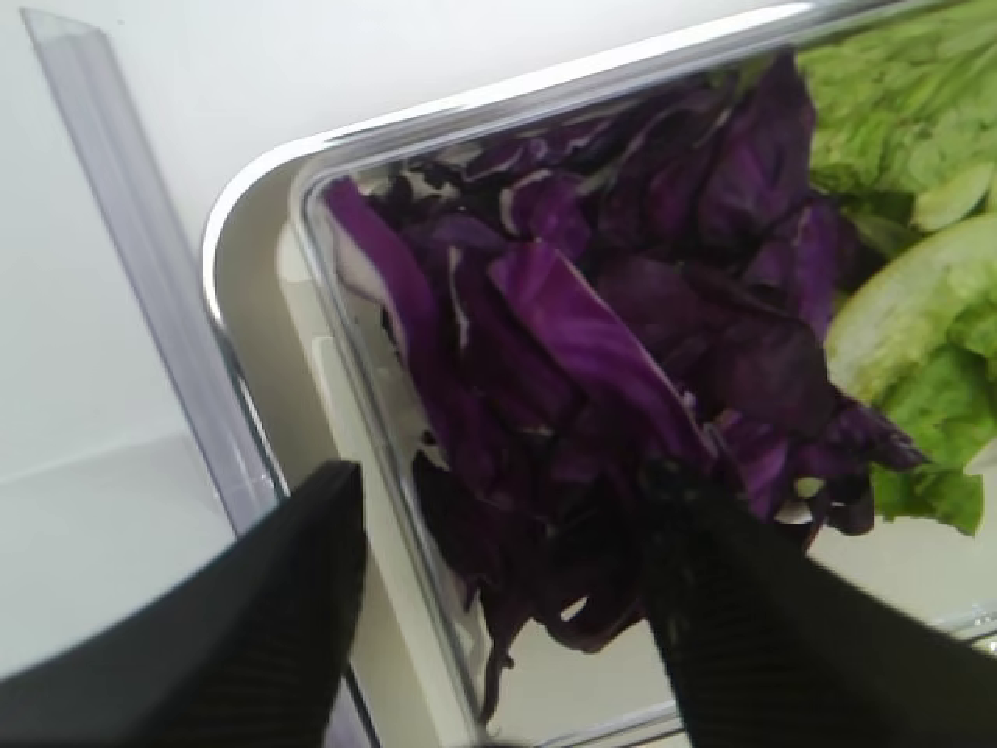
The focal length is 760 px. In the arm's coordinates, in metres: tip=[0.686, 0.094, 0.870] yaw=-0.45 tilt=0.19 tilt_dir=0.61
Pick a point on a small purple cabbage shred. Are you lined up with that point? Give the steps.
Small purple cabbage shred: at (603, 292)
Going straight down, the gripper lands at: (486, 432)
Error right in the picture ~ 0.027 m
Error up in the picture ~ 0.027 m
Picture right, in the arm's axes = (cos(yaw), sin(yaw)) = (cos(-0.45), sin(-0.45)) = (0.900, -0.435)
Picture up, in the arm's axes = (-sin(yaw), cos(yaw)) = (0.435, 0.900)
Move = error right * picture right + error up * picture up = 0.027 * (0.900, -0.435) + 0.027 * (0.435, 0.900) = (0.036, 0.013) m
New position = tip + move = (0.686, 0.094) + (0.036, 0.013) = (0.722, 0.107) m
Distance to move = sqrt(0.036**2 + 0.013**2) = 0.038 m
Lined up (within 0.02 m)? 0.038 >= 0.02, so no
